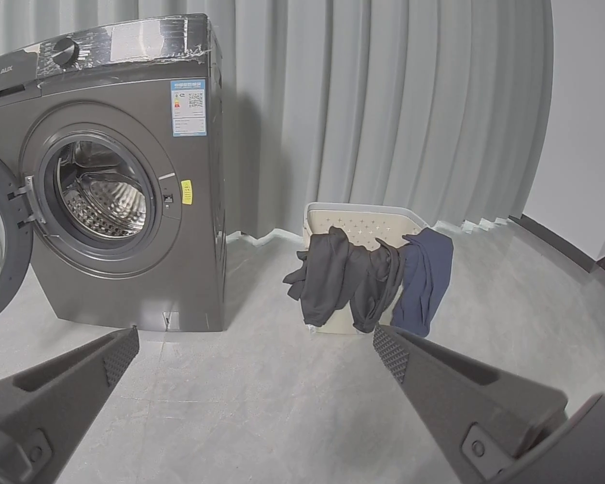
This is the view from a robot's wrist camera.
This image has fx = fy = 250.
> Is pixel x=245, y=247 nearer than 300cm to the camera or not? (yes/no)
Yes
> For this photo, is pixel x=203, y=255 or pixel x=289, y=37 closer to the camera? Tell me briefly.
Pixel x=203, y=255, I think.
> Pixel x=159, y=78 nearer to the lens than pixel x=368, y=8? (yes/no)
Yes
